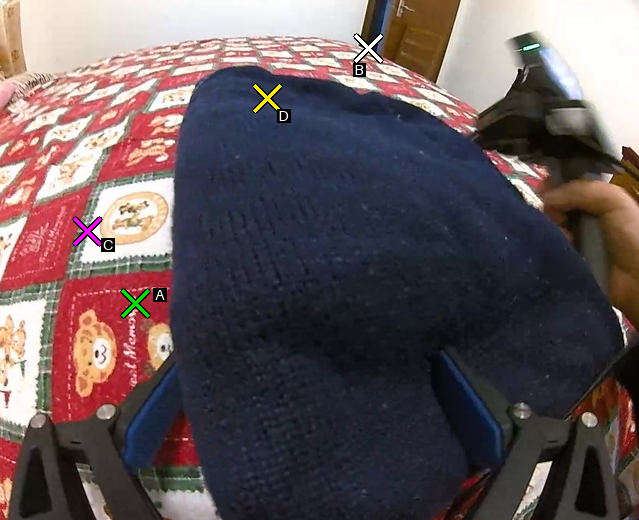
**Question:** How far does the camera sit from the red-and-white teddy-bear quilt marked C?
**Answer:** 141 millimetres

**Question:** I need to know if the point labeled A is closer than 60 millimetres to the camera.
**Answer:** no

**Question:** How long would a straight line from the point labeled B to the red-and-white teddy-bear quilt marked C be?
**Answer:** 2429 millimetres

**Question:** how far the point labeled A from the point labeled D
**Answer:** 143 millimetres

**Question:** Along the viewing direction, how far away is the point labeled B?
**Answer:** 1805 millimetres

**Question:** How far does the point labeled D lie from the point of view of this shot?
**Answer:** 158 millimetres

